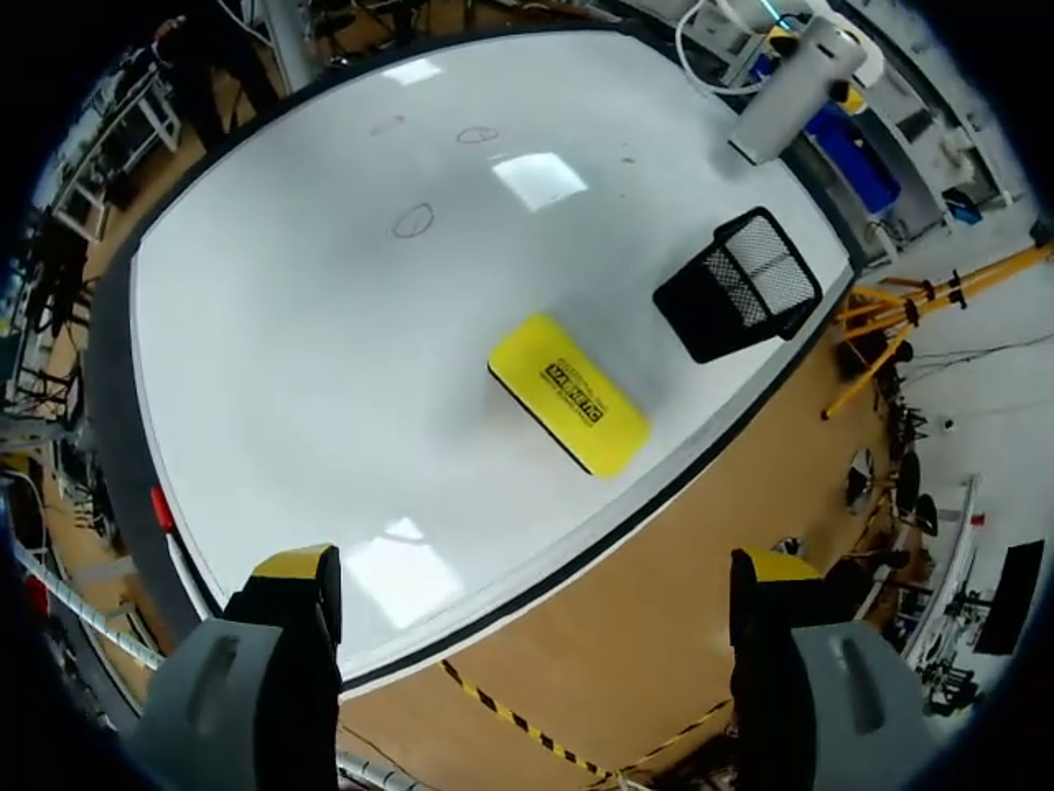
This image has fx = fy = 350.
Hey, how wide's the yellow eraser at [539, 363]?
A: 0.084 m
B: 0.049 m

B

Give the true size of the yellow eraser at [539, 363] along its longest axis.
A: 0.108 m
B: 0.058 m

A

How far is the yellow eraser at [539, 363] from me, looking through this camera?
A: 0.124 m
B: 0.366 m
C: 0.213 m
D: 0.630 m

C

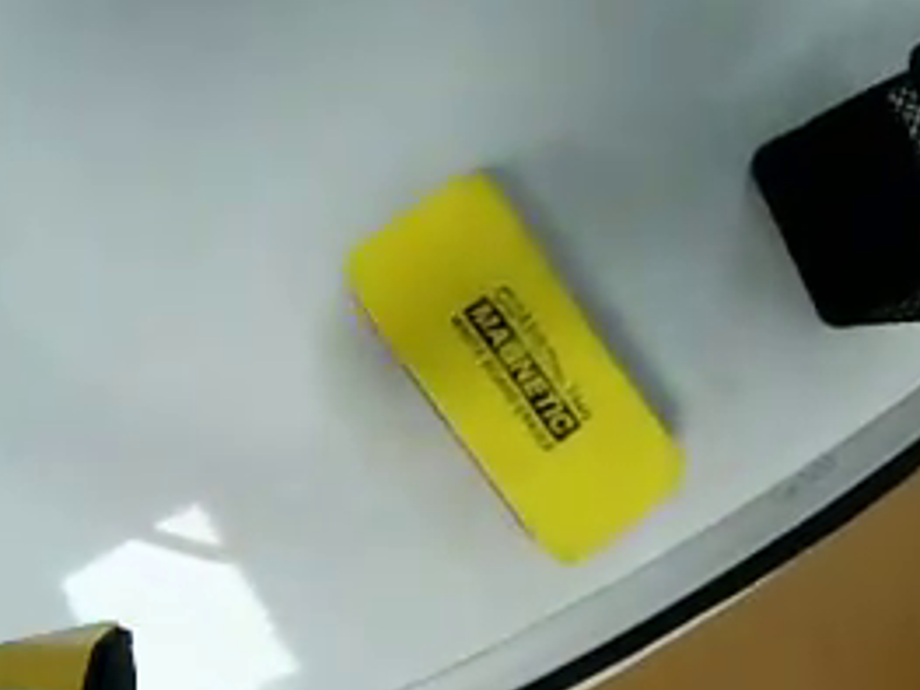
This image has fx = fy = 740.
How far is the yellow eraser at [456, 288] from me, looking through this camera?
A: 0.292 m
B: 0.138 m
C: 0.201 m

C

